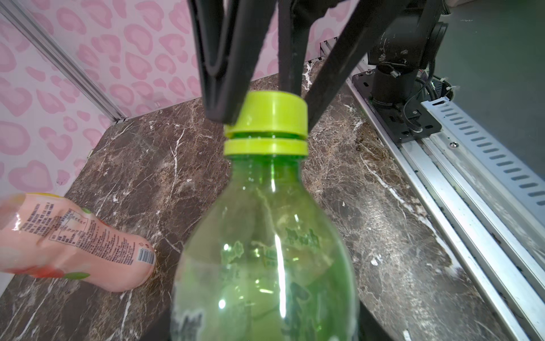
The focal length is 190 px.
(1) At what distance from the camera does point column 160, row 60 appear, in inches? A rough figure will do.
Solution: 23 inches.
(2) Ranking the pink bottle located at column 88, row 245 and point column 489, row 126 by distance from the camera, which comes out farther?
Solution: Point column 489, row 126.
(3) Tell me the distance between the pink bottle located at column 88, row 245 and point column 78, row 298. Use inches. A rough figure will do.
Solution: 7 inches.
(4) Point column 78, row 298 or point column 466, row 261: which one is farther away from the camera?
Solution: Point column 78, row 298.
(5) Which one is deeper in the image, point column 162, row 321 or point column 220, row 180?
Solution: Point column 220, row 180.
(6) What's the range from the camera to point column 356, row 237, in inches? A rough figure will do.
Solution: 10 inches.
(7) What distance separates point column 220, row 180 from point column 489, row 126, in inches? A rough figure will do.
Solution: 17 inches.
